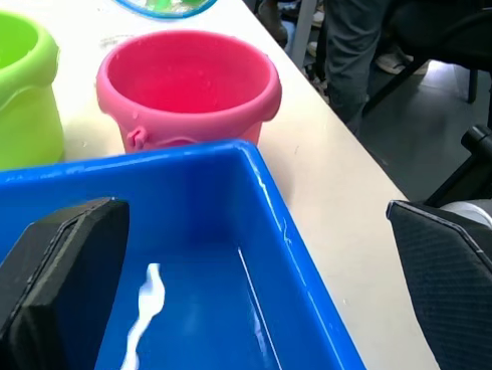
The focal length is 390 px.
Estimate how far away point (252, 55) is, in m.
0.27
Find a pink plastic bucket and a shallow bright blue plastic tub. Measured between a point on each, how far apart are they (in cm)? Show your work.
Pink plastic bucket: pixel (174, 87), depth ≈ 28.1 cm
Shallow bright blue plastic tub: pixel (248, 349), depth ≈ 18.8 cm
Difference in the image plane ≈ 15.9 cm
Depth difference = 28.1 - 18.8 = 9.3 cm
Straight-line distance = √(difference in the image plane² + depth difference²) = √(15.9² + 9.3²) = 18.4 cm
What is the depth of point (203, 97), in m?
0.29
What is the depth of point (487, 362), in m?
0.06
